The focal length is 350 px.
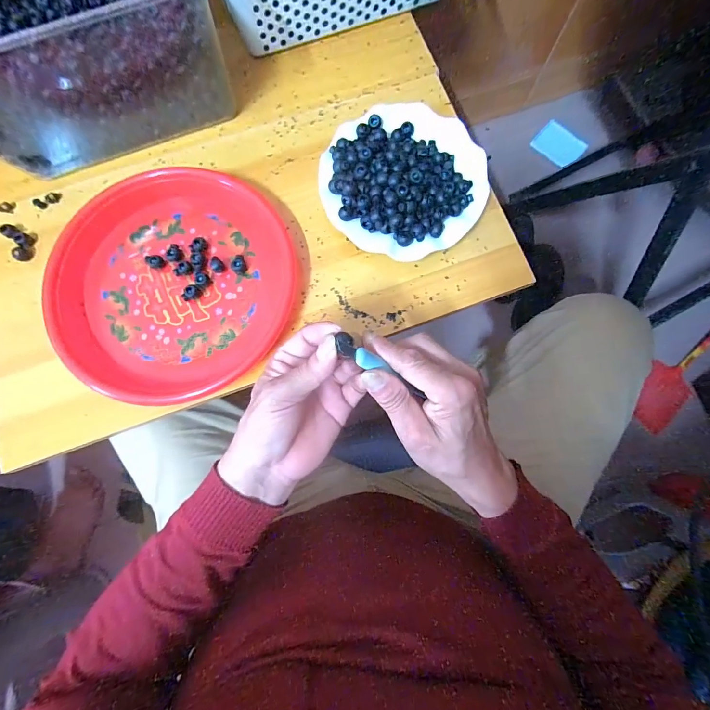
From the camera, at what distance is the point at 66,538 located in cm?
81.9

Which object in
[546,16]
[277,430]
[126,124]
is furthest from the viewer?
[546,16]

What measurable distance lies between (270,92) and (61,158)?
25.5 centimetres

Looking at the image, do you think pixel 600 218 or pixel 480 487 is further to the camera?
pixel 600 218

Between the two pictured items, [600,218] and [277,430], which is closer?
[277,430]

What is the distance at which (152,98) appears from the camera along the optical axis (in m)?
0.38

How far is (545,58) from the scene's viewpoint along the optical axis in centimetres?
83.0

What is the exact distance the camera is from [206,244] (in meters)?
0.40

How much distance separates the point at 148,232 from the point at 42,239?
0.424 ft

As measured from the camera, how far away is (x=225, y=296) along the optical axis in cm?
38.8

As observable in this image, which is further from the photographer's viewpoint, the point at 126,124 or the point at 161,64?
the point at 126,124

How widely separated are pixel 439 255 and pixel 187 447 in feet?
1.17

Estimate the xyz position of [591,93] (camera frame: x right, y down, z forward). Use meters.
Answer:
(0.603, -0.661, 0.852)

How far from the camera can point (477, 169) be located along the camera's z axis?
0.38m

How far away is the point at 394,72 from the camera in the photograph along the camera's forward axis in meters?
0.43

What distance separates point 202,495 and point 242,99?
0.46 metres

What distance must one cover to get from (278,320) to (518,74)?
0.97 m

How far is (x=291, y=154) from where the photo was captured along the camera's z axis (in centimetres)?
42.5

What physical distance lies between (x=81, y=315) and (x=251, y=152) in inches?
10.46

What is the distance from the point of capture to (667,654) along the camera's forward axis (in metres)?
0.36

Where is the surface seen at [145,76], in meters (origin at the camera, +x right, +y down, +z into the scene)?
(-0.209, -0.278, 0.359)

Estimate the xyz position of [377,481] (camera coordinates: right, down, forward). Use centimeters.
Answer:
(3.0, 15.8, 43.2)

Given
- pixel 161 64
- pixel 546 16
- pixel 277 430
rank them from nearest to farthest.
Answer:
pixel 277 430
pixel 161 64
pixel 546 16
